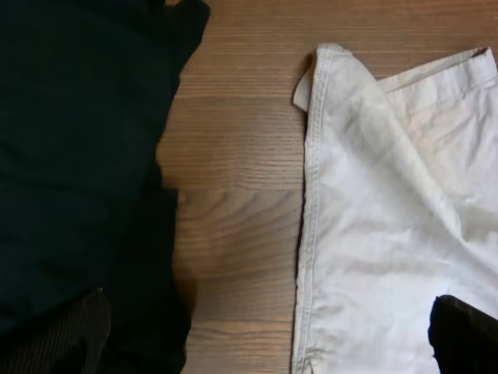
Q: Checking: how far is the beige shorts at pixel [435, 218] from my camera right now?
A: Depth: 330 millimeters.
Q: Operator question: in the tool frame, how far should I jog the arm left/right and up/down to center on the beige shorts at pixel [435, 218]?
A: Move 161 millimeters right and 100 millimeters down.
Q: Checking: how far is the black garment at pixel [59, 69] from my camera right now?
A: Depth: 287 millimeters.
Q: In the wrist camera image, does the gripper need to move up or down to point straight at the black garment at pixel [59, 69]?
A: Nudge it up.
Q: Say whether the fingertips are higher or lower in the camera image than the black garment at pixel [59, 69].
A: In the camera image, the fingertips appear lower than the black garment at pixel [59, 69].
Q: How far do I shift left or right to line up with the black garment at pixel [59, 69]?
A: About 182 millimeters left, I think.
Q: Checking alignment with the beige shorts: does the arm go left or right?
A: Going by the photo, right.
